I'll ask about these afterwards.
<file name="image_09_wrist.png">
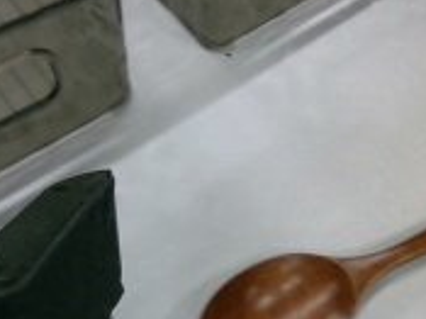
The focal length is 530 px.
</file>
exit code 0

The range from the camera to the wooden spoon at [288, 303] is 198 mm.
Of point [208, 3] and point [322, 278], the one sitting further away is point [208, 3].
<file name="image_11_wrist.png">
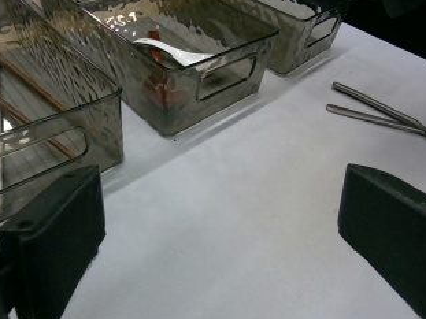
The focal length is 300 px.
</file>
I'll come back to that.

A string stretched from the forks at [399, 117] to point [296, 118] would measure 132 mm.
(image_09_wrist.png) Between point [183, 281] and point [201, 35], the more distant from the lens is point [201, 35].
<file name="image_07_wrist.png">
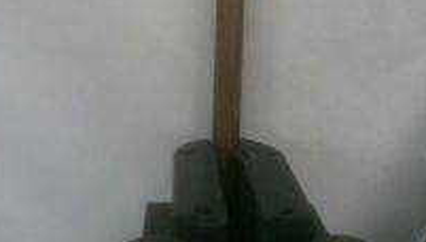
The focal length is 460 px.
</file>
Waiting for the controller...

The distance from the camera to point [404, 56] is 106 mm.
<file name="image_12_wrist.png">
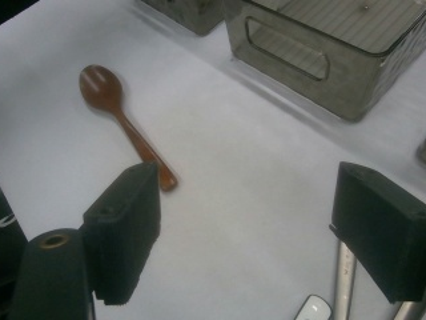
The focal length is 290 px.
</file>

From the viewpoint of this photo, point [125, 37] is 360 mm away.
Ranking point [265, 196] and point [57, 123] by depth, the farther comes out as point [57, 123].
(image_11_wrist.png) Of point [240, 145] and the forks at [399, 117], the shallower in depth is point [240, 145].
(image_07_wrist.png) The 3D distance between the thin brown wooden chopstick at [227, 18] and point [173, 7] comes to 14 mm.
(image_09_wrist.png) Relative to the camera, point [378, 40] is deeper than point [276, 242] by 56 mm.
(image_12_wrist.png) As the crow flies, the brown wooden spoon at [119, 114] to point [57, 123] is 78 mm.
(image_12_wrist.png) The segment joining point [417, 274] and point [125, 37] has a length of 376 mm.
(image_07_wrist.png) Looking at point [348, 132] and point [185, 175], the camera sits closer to point [185, 175].
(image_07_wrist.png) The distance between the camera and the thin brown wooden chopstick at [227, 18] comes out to 106 mm.
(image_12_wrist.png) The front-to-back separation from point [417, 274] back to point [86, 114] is 244 mm.
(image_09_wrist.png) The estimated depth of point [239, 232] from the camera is 227 mm.
